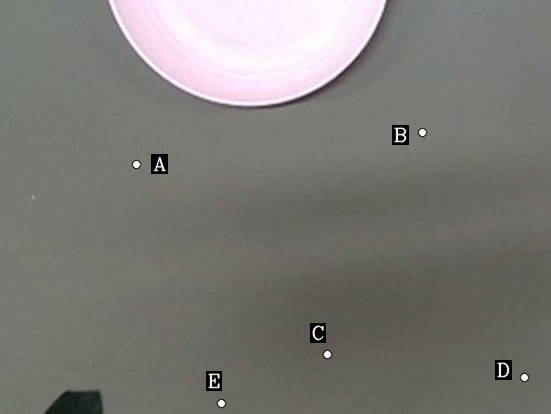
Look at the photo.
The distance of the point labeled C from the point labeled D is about 15cm.
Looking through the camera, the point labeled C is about 61cm away.
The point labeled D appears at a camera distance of 59cm.
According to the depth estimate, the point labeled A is 59cm from the camera.
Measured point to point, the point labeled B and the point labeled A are 21cm apart.
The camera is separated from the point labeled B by 55cm.
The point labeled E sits 63cm from the camera.
